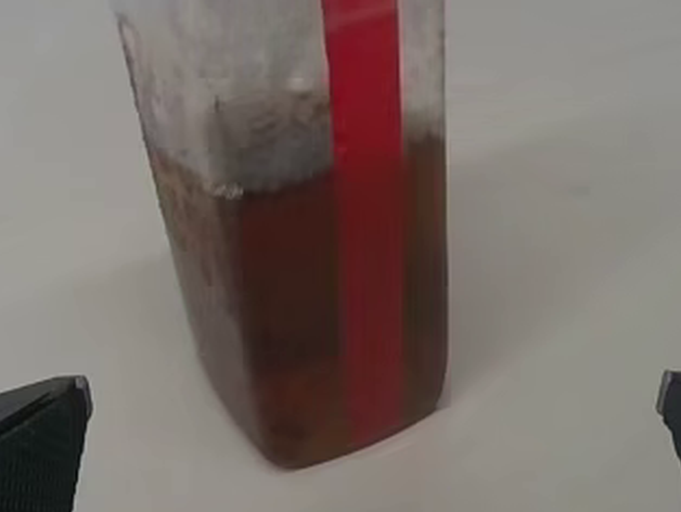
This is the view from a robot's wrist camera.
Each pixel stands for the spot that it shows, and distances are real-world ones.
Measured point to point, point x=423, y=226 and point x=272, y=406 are 4.5 centimetres apart.
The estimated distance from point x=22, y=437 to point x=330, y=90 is 7.7 centimetres.
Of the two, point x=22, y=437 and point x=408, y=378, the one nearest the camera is point x=22, y=437.
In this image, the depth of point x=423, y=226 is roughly 15.7 centimetres.
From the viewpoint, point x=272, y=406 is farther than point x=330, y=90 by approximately 2.8 centimetres.
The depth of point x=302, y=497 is 17.2 centimetres.
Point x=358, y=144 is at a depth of 14.4 centimetres.
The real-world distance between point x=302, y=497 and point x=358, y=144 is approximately 7.4 centimetres.
